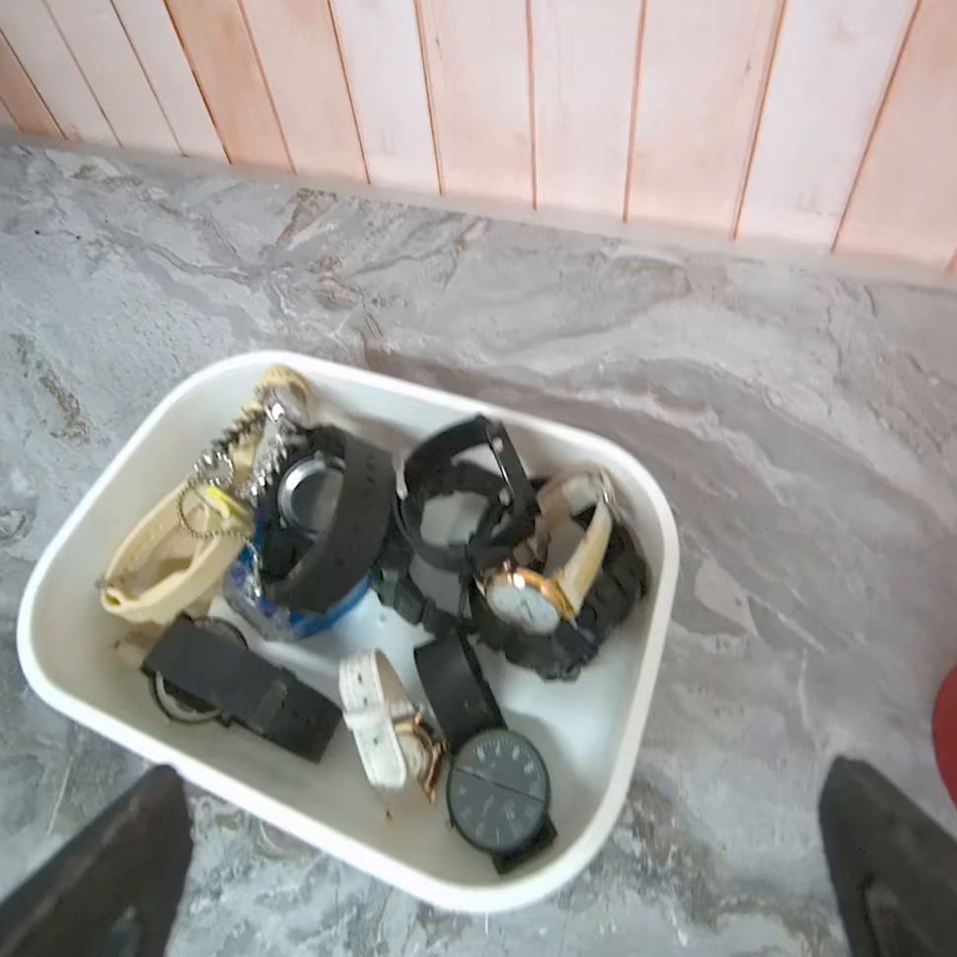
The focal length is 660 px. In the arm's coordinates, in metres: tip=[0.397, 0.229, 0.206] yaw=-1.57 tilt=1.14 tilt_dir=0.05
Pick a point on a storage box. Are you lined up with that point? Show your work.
Storage box: pixel (582, 719)
Going straight down, the gripper lands at: (572, 920)
Offset right in the picture ≈ 0.007 m
Offset up in the picture ≈ 0.063 m
Picture right, in the arm's axes = (cos(yaw), sin(yaw)) = (cos(-1.57), sin(-1.57)) = (0.001, -1.000)
Picture up, in the arm's axes = (-sin(yaw), cos(yaw)) = (1.000, 0.001)
Move = offset right × picture right + offset up × picture up = 0.007 × (0.001, -1.000) + 0.063 × (1.000, 0.001) = (0.063, -0.007) m
Target = tip + move = (0.397, 0.229) + (0.063, -0.007) = (0.460, 0.222) m
Length of the move = √(0.063² + (-0.007)²) = 0.063 m
Lined up (within 0.02 m)? 0.063 ≥ 0.02, so no
